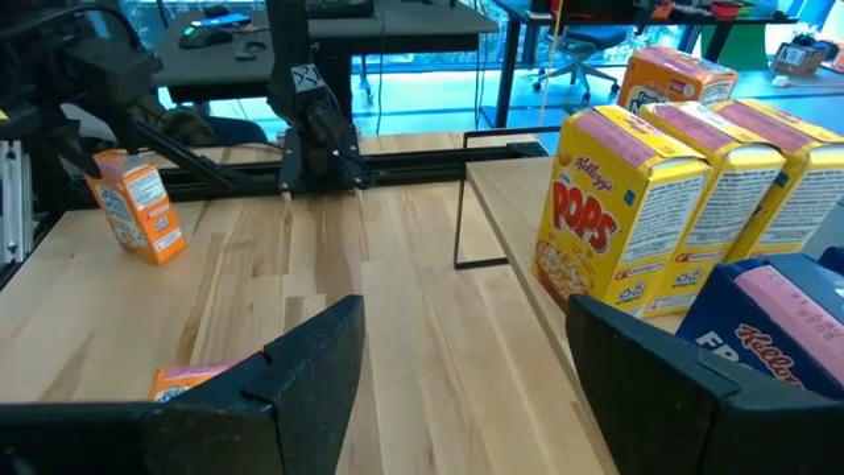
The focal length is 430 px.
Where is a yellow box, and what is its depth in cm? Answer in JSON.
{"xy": [628, 177], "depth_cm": 21.1}
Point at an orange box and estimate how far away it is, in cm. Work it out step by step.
Pixel: (129, 193)
Edges: (109, 151), (166, 259)
Apparent span = √((166 − 109)² + (259 − 151)²) = 122 px
Actual span ≈ 13.8 cm
Depth = focal length × actual span / apparent span = 430 × 13.8 / 122 = 48.6 cm
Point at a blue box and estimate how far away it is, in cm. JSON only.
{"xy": [728, 325], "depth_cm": 14.6}
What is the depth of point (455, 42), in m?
0.979
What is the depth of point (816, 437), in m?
0.043
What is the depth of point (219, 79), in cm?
88.4
